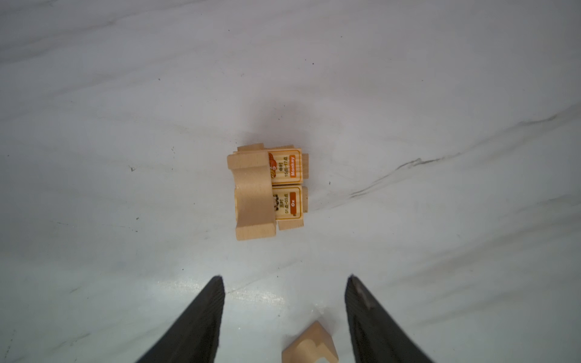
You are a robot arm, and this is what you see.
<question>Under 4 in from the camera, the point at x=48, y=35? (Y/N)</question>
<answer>N.</answer>
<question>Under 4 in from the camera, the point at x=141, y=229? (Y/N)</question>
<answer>N.</answer>
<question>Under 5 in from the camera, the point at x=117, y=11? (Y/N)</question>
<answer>N.</answer>
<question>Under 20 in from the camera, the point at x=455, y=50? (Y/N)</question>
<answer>Y.</answer>
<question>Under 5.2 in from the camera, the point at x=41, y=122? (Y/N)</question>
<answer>N.</answer>
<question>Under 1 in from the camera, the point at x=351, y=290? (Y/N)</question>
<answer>N.</answer>
